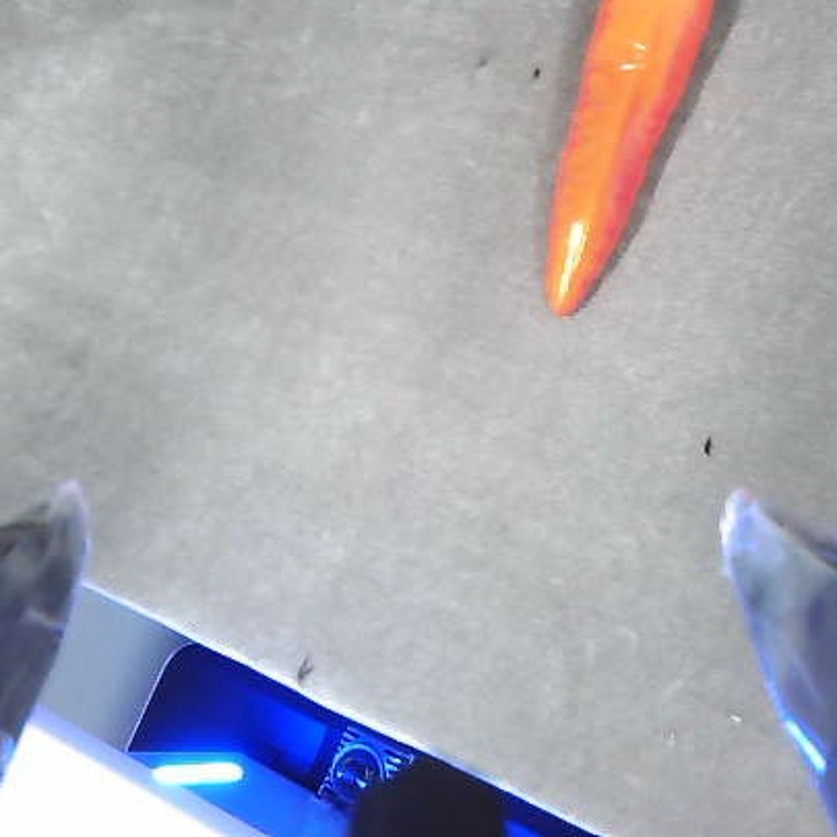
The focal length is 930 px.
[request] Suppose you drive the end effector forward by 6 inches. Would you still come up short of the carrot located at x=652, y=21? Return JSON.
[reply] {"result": true}
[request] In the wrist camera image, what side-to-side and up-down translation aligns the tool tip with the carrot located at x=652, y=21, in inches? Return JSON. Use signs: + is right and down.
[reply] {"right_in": 3.4, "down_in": -2.2}
